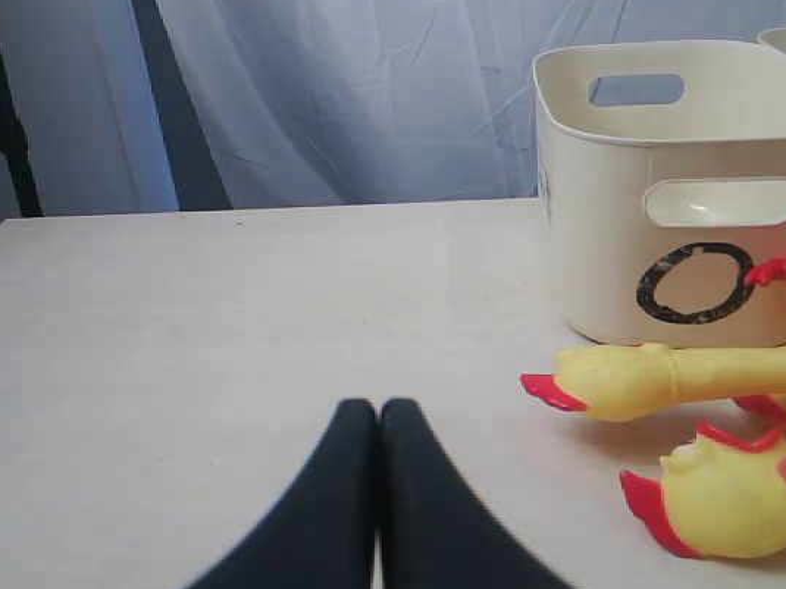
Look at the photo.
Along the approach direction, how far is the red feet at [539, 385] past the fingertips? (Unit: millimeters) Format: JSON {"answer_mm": 234}
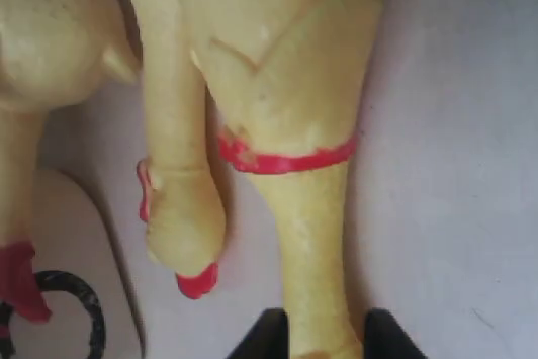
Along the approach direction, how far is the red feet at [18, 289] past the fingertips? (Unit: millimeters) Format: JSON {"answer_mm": 105}
